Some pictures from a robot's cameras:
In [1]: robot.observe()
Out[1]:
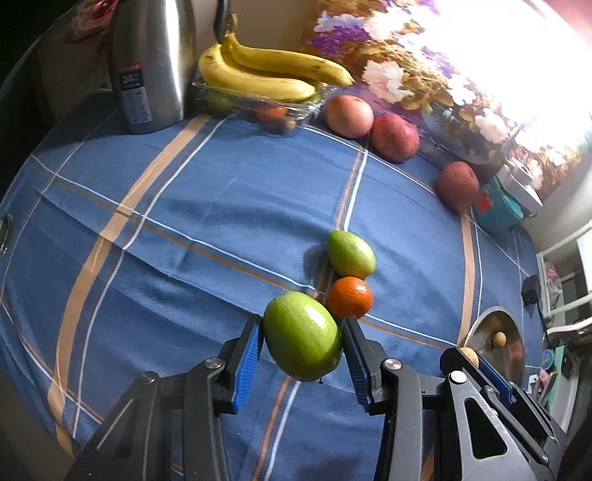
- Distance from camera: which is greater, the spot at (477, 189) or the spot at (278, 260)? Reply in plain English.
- The spot at (477, 189) is more distant.
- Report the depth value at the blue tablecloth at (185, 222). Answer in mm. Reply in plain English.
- Approximately 199 mm.
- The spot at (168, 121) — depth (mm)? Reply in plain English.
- 232 mm.
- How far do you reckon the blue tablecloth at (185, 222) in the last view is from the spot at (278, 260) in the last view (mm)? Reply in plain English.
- 99 mm
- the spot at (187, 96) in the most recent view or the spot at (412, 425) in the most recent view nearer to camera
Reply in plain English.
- That's the spot at (412, 425) in the most recent view.
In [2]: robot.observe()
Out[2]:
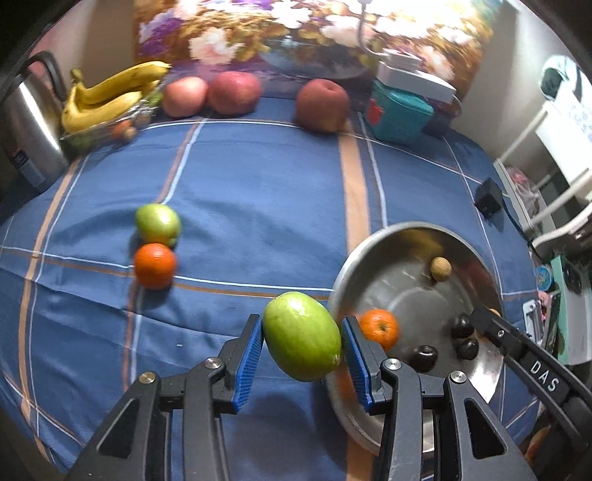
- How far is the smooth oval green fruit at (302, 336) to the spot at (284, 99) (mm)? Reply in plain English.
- Best guess: 365 mm.
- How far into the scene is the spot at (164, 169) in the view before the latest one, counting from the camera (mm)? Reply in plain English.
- I'd estimate 214 mm.
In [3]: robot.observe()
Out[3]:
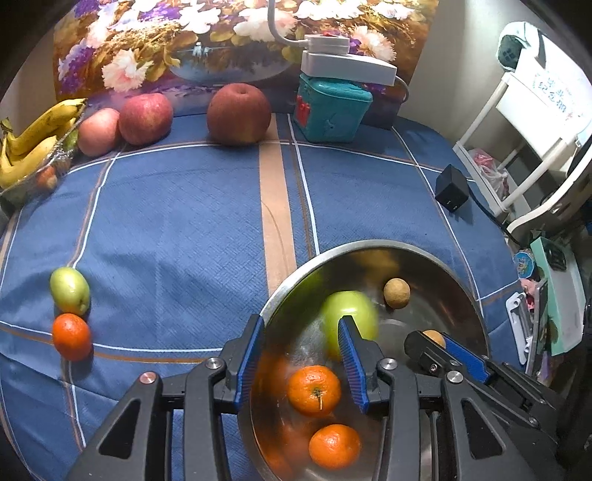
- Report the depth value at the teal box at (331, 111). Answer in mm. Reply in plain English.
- It's 223 mm away.
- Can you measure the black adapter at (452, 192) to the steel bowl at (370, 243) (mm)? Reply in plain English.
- Looks like 190 mm.
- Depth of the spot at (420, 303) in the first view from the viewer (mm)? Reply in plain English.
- It's about 227 mm away.
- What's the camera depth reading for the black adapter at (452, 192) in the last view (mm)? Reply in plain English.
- Close to 251 mm.
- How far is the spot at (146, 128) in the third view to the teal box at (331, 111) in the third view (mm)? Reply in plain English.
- I get 223 mm.
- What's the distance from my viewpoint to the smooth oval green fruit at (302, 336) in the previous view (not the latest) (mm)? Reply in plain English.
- 98 mm.
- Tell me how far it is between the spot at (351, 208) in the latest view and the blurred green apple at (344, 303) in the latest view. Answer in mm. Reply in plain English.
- It comes to 109 mm.
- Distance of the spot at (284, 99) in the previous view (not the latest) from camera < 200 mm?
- No
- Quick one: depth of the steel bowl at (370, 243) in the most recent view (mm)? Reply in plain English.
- Close to 173 mm.
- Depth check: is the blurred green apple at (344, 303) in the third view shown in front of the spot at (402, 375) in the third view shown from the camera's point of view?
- No
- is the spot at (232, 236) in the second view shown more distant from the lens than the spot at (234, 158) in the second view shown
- No
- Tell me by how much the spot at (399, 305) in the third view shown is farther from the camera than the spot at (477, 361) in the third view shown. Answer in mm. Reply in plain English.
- Roughly 72 mm.
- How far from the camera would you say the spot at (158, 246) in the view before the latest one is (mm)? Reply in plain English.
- It's 159 mm away.
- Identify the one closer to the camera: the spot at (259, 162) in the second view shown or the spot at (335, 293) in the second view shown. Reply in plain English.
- Looks like the spot at (335, 293) in the second view shown.
